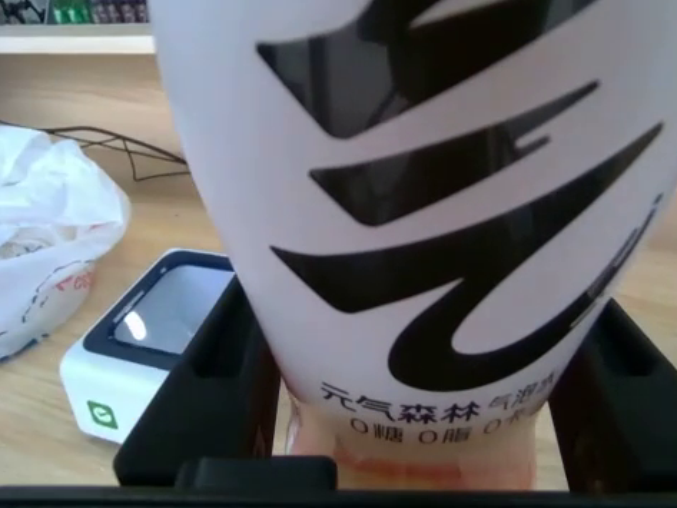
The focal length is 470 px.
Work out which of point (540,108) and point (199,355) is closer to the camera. point (540,108)
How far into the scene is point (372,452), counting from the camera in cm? 8.6
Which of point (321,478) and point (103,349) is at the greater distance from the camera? point (103,349)
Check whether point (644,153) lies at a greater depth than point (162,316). No.
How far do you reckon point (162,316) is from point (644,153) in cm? 25.3
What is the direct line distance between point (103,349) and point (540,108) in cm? 25.2
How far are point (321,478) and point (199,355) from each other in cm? 3.6
